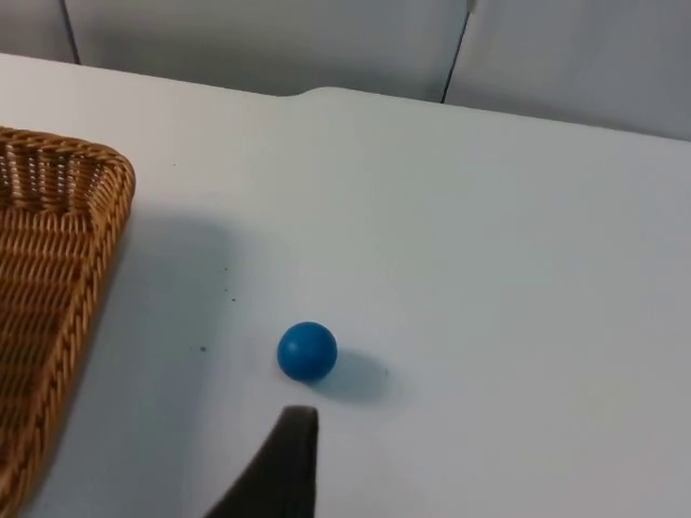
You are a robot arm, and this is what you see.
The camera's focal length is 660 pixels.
Q: In a NumPy image array indexed as img[row, col] with row 0 at the top, is the row index of the wicker weave at (x=66, y=188) smaller than that of the ball at (x=308, y=353)?
A: yes
Q: If a wiper moved rightward across the whole photo, which would it pass later, the ball at (x=308, y=353) or the wicker weave at (x=66, y=188)?
A: the ball
Q: After spinning the image a full circle, would the wicker weave at (x=66, y=188) lie right or left of centre?
A: left
